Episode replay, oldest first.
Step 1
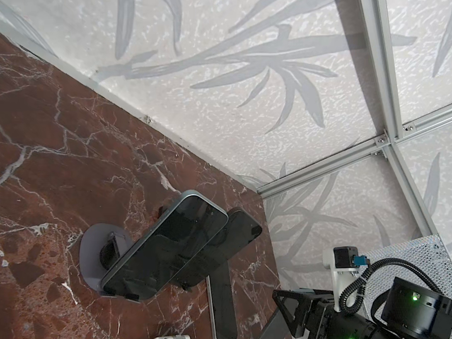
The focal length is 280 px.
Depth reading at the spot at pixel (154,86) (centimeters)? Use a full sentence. The camera is separated from the spot at pixel (154,86) by 51.0 cm.
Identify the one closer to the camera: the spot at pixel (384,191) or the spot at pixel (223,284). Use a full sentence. From the camera's viewpoint, the closer of the spot at pixel (384,191) and the spot at pixel (223,284) is the spot at pixel (223,284).
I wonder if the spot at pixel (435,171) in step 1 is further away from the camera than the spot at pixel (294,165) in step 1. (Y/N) N.
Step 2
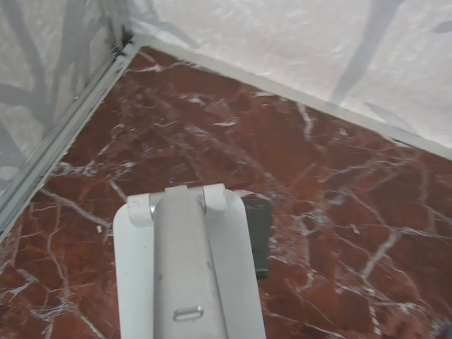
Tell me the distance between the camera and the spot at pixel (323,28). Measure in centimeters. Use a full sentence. The distance from the camera to the spot at pixel (323,28) is 40.7 cm.
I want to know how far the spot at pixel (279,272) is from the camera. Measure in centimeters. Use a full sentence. The spot at pixel (279,272) lies at roughly 32.9 cm from the camera.
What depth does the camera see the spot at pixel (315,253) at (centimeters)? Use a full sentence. The estimated depth of the spot at pixel (315,253) from the camera is 34.4 cm.
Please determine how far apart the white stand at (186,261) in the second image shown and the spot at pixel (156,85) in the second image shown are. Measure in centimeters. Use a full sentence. A straight line from the white stand at (186,261) in the second image shown to the spot at pixel (156,85) in the second image shown would be 39.4 cm long.
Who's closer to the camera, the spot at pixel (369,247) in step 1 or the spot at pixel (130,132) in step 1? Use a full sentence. Depth-wise, of the spot at pixel (369,247) in step 1 and the spot at pixel (130,132) in step 1, the nearer is the spot at pixel (130,132) in step 1.
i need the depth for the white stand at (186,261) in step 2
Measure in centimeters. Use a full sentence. The white stand at (186,261) in step 2 is at a depth of 9.4 cm.
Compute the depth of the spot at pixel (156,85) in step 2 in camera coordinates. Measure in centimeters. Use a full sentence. The range from the camera to the spot at pixel (156,85) in step 2 is 44.6 cm.
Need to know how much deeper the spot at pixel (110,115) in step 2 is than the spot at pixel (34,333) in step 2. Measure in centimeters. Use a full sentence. How much farther the spot at pixel (110,115) in step 2 is than the spot at pixel (34,333) in step 2 from the camera: 14.0 cm.
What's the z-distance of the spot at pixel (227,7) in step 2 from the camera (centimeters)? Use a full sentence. The depth of the spot at pixel (227,7) in step 2 is 43.1 cm.
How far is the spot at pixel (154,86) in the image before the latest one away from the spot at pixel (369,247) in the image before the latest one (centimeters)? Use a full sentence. Measured point to point, the spot at pixel (154,86) in the image before the latest one and the spot at pixel (369,247) in the image before the latest one are 63.2 cm apart.
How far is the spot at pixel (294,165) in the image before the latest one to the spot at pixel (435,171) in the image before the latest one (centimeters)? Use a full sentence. The 3D distance between the spot at pixel (294,165) in the image before the latest one and the spot at pixel (435,171) in the image before the latest one comes to 33.0 cm.
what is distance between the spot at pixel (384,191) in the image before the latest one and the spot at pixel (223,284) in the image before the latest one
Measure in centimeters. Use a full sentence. Measured in 3D, the distance from the spot at pixel (384,191) in the image before the latest one to the spot at pixel (223,284) in the image before the latest one is 50.2 cm.
